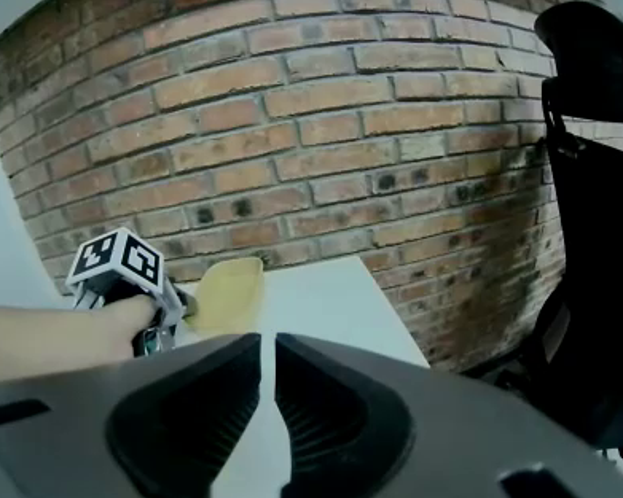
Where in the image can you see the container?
(225, 291)

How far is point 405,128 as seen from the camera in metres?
0.425

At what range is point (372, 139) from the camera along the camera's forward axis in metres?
0.429

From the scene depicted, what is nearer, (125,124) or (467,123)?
(125,124)

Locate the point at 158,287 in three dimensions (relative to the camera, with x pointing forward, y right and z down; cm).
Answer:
(22.6, -16.2, 4.5)

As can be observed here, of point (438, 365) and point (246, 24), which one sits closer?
point (246, 24)

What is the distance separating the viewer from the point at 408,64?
37.2 centimetres

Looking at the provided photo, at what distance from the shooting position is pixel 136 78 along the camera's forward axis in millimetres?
293

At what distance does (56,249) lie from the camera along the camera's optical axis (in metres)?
0.394

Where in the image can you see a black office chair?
[614, 250]

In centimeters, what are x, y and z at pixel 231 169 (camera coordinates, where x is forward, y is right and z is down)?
(40.4, -14.3, -14.5)

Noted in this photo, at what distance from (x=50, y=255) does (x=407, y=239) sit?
2.870 ft

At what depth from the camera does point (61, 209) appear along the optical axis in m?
0.359

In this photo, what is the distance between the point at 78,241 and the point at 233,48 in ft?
1.751

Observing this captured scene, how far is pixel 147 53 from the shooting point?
278mm

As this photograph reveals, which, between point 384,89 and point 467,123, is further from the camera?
point 467,123

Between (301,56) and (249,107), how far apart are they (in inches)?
5.09

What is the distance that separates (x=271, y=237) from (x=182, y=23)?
0.440 m

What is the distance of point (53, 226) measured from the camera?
0.370m
